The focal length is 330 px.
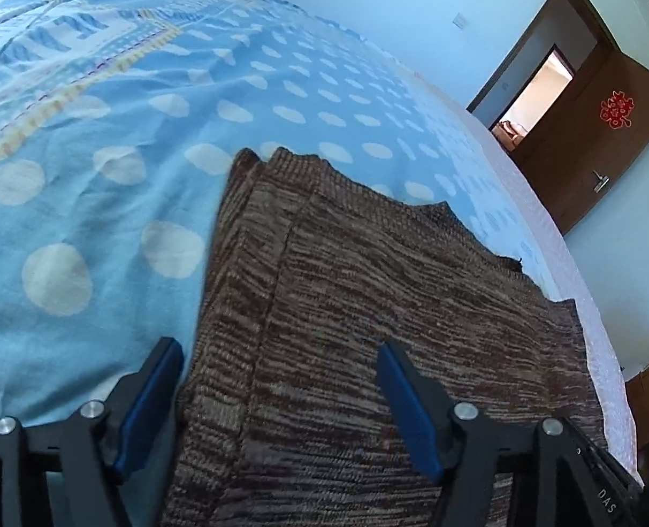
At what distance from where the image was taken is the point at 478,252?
0.268m

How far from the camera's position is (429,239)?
0.225 m

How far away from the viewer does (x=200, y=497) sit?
0.067m

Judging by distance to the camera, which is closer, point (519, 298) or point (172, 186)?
point (172, 186)

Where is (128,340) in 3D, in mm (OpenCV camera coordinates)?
(-66, 27, 95)

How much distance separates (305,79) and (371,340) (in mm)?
331

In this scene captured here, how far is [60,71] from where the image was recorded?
146 millimetres

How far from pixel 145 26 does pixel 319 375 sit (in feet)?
1.216

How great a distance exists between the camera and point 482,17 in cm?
152.5

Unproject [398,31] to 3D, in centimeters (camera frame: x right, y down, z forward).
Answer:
(52.7, -144.4, 165.6)

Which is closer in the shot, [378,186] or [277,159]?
[277,159]

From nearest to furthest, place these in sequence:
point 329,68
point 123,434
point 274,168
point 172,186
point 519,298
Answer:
1. point 123,434
2. point 172,186
3. point 274,168
4. point 519,298
5. point 329,68

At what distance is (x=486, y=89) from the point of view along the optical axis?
76.12 inches

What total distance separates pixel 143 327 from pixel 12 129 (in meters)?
0.139

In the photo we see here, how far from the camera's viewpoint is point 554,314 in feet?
0.929

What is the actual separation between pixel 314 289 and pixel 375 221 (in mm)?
77

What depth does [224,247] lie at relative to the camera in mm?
132

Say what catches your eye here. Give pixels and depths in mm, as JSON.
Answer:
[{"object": "sweater", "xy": [394, 323], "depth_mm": 155}, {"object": "bed", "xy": [73, 136], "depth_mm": 126}]
